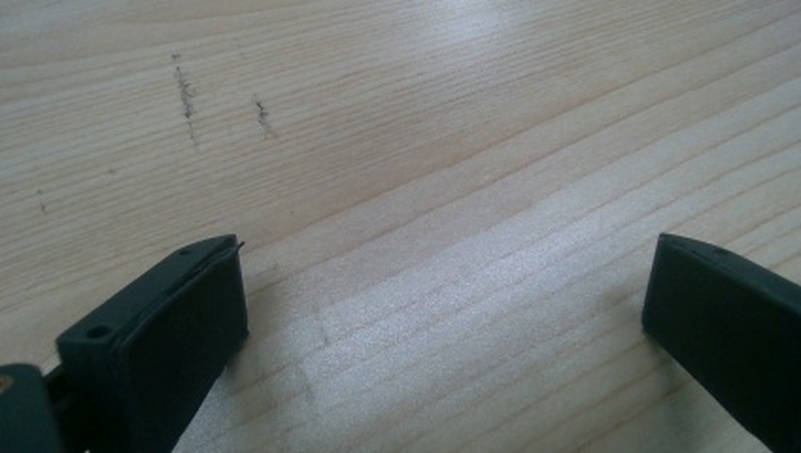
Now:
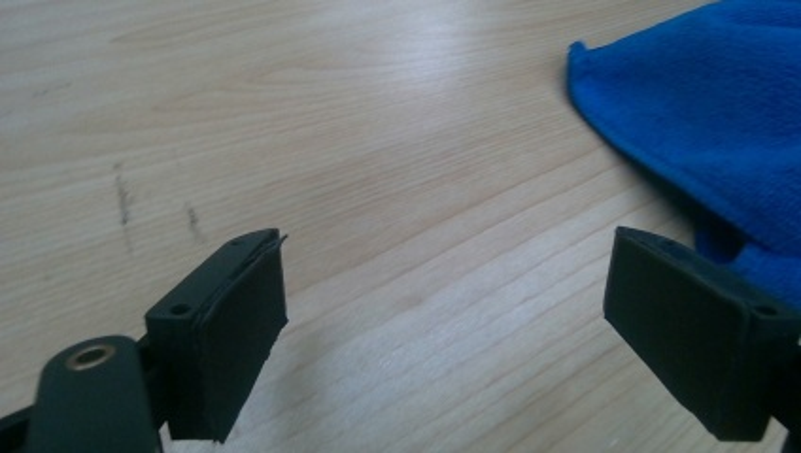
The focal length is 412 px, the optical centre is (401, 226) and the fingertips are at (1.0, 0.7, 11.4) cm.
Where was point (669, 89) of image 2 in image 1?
out of view
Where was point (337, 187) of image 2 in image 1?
[423, 80]
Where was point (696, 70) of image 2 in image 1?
out of view
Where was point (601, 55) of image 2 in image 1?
out of view
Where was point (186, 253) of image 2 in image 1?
[257, 148]
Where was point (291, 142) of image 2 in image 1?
[367, 31]
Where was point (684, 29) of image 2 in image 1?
out of view
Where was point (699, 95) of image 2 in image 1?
out of view
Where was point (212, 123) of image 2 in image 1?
[277, 11]
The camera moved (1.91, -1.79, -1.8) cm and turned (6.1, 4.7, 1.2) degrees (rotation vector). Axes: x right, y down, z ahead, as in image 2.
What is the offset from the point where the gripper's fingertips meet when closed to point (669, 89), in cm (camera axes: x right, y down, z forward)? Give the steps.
Same point in image 1: out of view, so can't triangulate
Estimated depth ~ 17.1 cm
Right of the camera ~ 11.3 cm
Down from the camera ~ -5.8 cm
Offset = (right, down, depth) - fingertips = (11.3, -5.8, 17.1) - (1.0, 0.7, 11.4) = (10.3, -6.5, 5.7) cm
Between the fingers? no
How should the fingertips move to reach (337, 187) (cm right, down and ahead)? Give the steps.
Same point in image 1: (423, 80)
Lens distortion: small
With the camera's turn undone = (423, 80) rotated by (-6.1, -4.7, -1.2) degrees = (386, 128)
Disparity in y = 128 - 187 = -59 px
Pixels from centre = 128 - 226 = -98 px
Depth = (focal length * move down - pixels from centre * move ahead) / disparity = (412 * (-1.79) - (-98) * (-1.8)) / (-59) = (-737.48 - 176.4) / (-59) = -913.88 / (-59) = 15.5 cm
Right of the camera = (x - centre x) * depth / focal length = (337 - 401) * 15.5 / 412 = -2.4 cm
Down from the camera = (y - centre y) * depth / focal length = (187 - 226) * 15.5 / 412 = -1.5 cm
Offset = (right, down, depth) - fingertips = (-2.4, -1.5, 15.5) - (1.0, 0.7, 11.4) = (-3.4, -2.2, 4.1) cm
Between the fingers? no
